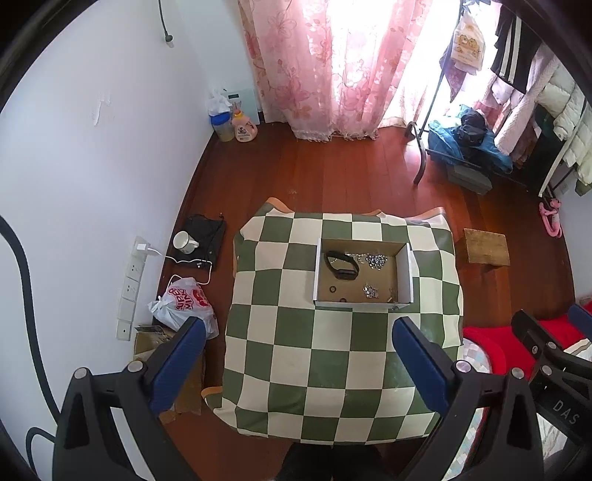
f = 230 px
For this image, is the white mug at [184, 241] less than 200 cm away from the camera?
yes

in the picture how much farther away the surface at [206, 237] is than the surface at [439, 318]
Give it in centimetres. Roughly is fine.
64 cm

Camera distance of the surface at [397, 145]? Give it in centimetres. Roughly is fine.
122 cm

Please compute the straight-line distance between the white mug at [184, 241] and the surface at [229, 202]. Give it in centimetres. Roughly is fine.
33 cm

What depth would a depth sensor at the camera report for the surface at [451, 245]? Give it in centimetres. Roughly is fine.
51 cm

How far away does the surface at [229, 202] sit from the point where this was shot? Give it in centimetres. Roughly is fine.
115 cm

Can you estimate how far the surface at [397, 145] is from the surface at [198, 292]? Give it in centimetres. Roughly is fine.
139 cm

